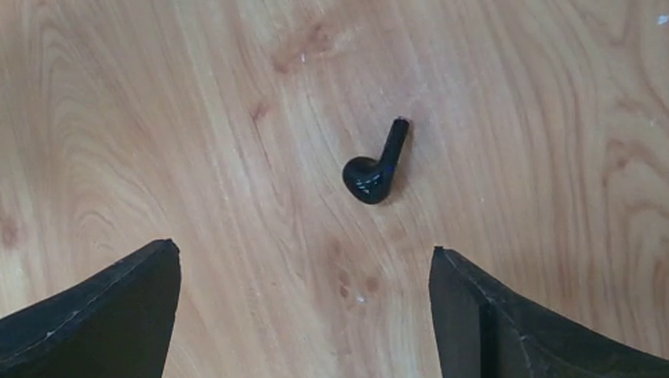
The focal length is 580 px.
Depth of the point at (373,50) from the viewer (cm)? Roughly 20.9 cm.
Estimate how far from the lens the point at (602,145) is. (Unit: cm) Roughly 18.5 cm.
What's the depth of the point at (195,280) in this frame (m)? Roughly 0.236 m.
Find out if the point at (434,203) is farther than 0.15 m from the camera Yes.
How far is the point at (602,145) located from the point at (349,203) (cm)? Roughly 8.7 cm.
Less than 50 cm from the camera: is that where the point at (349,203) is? Yes.
